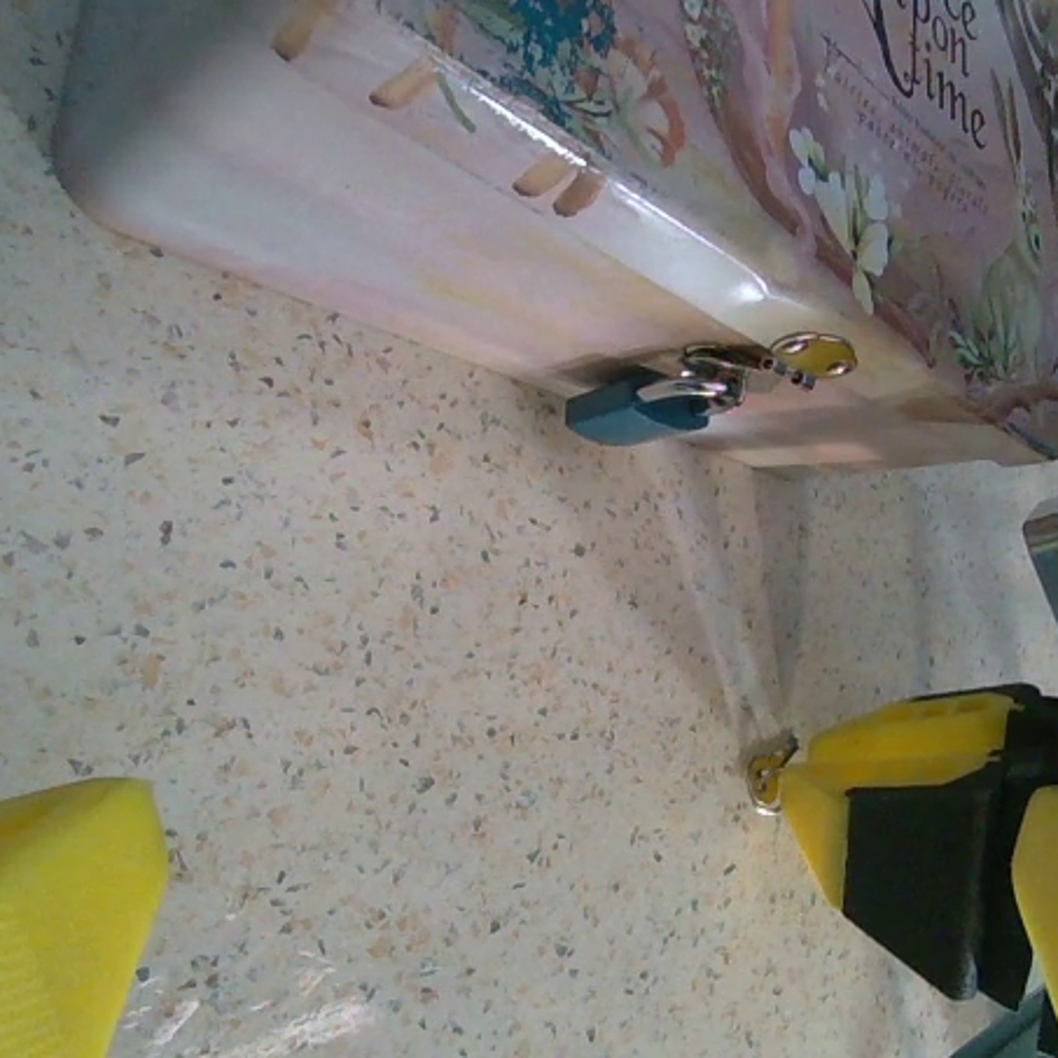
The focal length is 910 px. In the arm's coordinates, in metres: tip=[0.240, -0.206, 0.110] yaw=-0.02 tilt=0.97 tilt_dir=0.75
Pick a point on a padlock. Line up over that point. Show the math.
Padlock: pixel (638, 412)
Spot straight below the gripper: (185, 741)
Offset right in the image: about 0.076 m
Offset up in the image: about 0.067 m
Image right, in the arm's axes = (cos(yaw), sin(yaw)) = (cos(-0.02), sin(-0.02)) = (1.000, -0.020)
Image up, in the arm's axes = (-sin(yaw), cos(yaw)) = (0.020, 1.000)
Move = offset right * image right + offset up * image up = 0.076 * (1.000, -0.020) + 0.067 * (0.020, 1.000) = (0.077, 0.065) m
Goal = tip + move = (0.240, -0.206) + (0.077, 0.065) = (0.317, -0.141) m
Length of the move = sqrt(0.077^2 + 0.065^2) = 0.101 m
Already lined up (within 0.02 m)? 0.101 >= 0.02, so no
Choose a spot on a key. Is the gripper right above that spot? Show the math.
Key: pixel (769, 774)
Spot straight below the gripper: (185, 741)
Offset right in the image: about 0.182 m
Offset up in the image: about -0.025 m
Image right, in the arm's axes = (cos(yaw), sin(yaw)) = (cos(-0.02), sin(-0.02)) = (1.000, -0.020)
Image up, in the arm's axes = (-sin(yaw), cos(yaw)) = (0.020, 1.000)
Move = offset right * image right + offset up * image up = 0.182 * (1.000, -0.020) + (-0.025) * (0.020, 1.000) = (0.181, -0.029) m
Goal = tip + move = (0.240, -0.206) + (0.181, -0.029) = (0.421, -0.235) m
Length of the move = sqrt(0.181^2 + (-0.029)^2) = 0.183 m
Lined up (within 0.02 m)? 0.183 >= 0.02, so no
